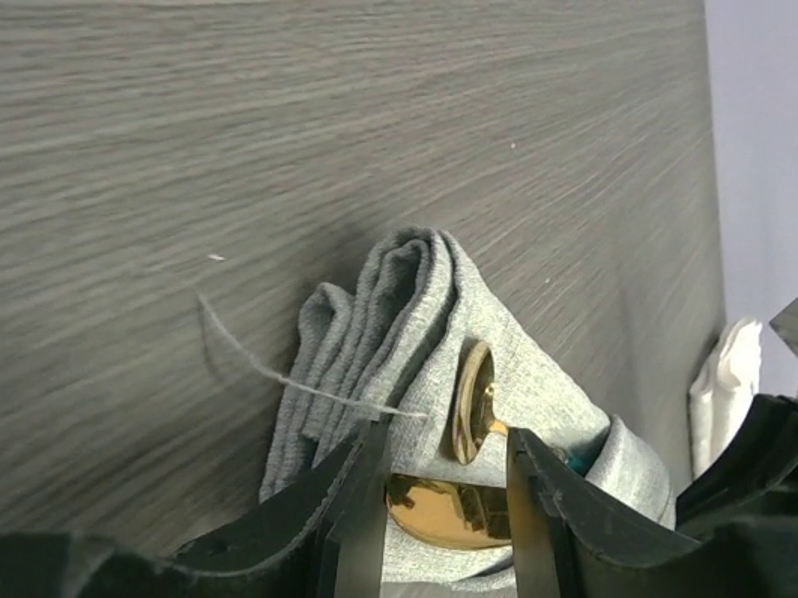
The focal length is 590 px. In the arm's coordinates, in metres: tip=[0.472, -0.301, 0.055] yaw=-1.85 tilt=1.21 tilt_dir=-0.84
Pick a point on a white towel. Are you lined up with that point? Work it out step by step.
White towel: at (723, 389)
Where the gripper would land, going straight down: (339, 429)
Error right in the picture ≈ 0.430 m
Error up in the picture ≈ 0.008 m
Picture right, in the arm's axes = (cos(yaw), sin(yaw)) = (cos(-1.85), sin(-1.85)) = (-0.276, -0.961)
Picture up, in the arm's axes = (-sin(yaw), cos(yaw)) = (0.961, -0.276)
Move = error right × picture right + error up × picture up = 0.430 × (-0.276, -0.961) + 0.008 × (0.961, -0.276) = (-0.111, -0.415) m
New position = tip + move = (0.472, -0.301) + (-0.111, -0.415) = (0.361, -0.716) m
Distance to move = √((-0.111)² + (-0.415)²) = 0.430 m
Lined up (within 0.02 m)? 0.430 ≥ 0.02, so no
